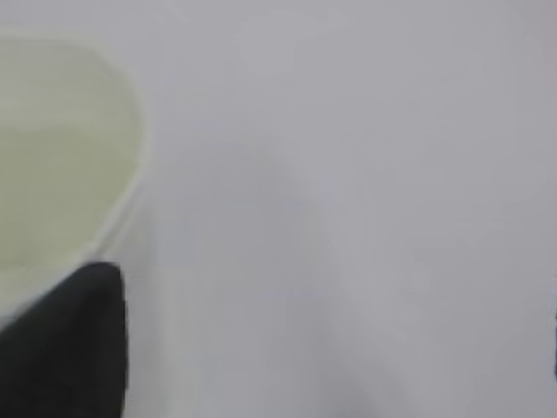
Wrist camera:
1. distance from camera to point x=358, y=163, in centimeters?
About 26.6 cm
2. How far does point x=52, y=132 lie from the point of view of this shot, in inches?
About 7.3 in
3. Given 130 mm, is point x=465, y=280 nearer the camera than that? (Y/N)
N
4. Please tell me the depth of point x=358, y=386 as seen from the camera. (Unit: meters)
About 0.213 m
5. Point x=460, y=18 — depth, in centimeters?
About 31.8 cm
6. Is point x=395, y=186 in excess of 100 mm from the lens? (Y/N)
Y
